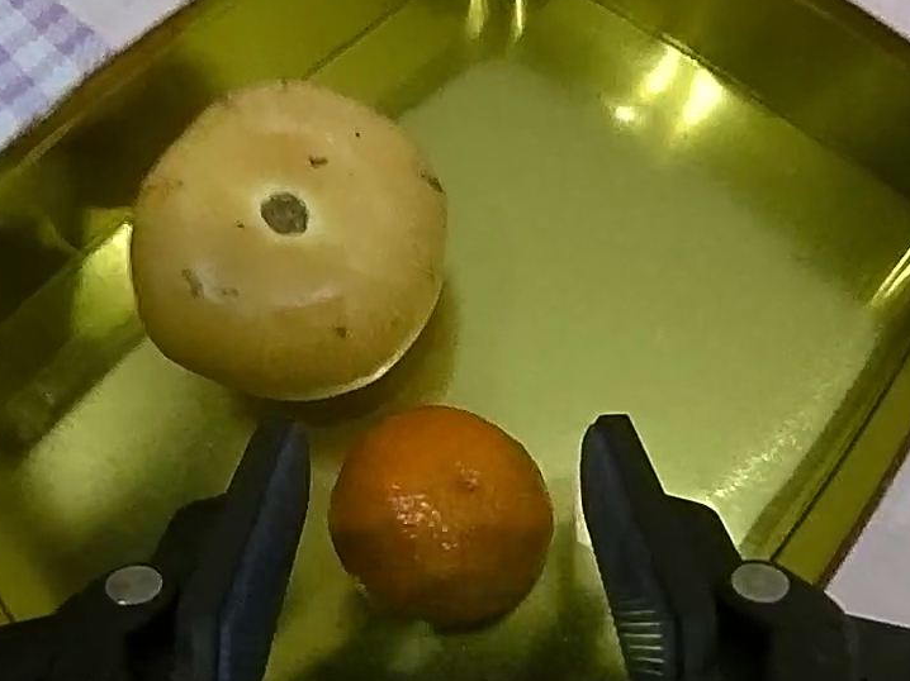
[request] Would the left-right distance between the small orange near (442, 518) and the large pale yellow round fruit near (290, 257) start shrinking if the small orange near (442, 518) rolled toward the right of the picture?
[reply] No.
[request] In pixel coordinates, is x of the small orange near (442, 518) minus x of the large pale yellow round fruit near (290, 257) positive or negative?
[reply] Positive.
